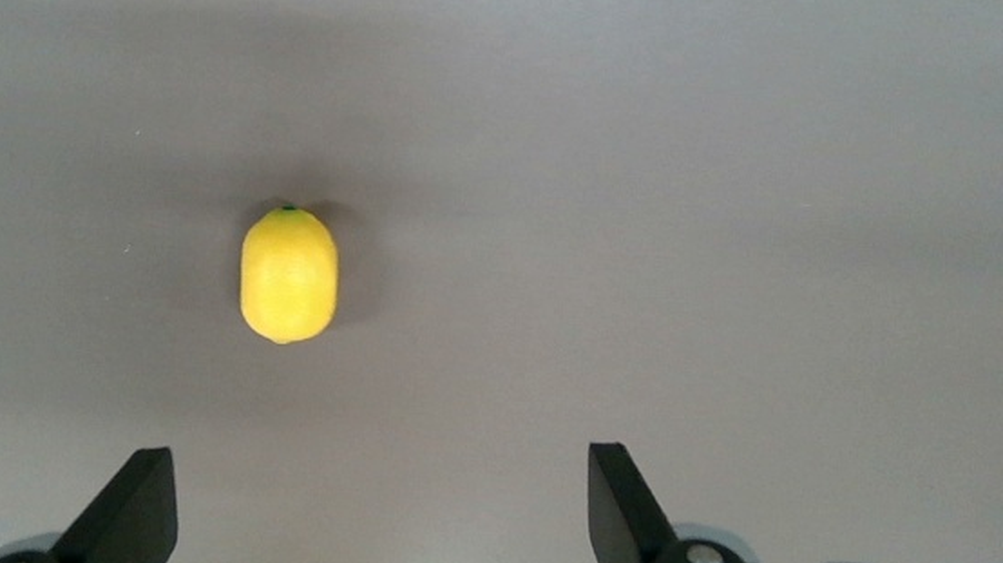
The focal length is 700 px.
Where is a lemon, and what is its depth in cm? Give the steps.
Pixel: (288, 248)
Edges: (289, 207), (289, 341)
Size in the image = 341 - 207 = 134 px
Physical size ~ 8.2 cm
Distance = focal length * physical size / size in the image = 700 * 8.2 / 134 = 42.8 cm
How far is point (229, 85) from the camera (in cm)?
43.8
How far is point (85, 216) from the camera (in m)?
0.463
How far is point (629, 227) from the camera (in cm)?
46.7
